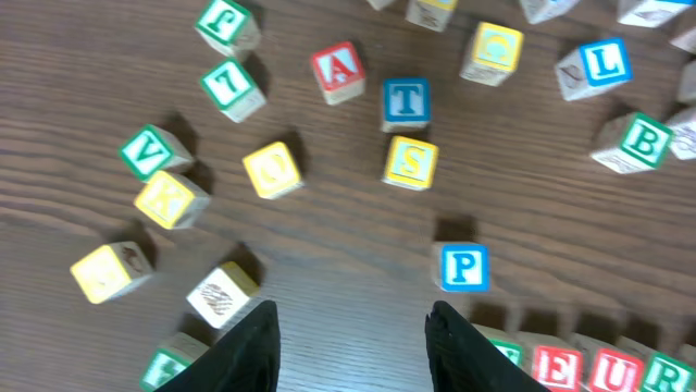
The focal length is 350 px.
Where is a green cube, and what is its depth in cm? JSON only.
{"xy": [153, 151], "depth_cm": 24.0}
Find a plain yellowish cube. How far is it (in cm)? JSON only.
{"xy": [114, 268], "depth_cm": 23.5}
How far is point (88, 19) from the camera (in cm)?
27.7
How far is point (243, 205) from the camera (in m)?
0.268
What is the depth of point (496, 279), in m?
0.263
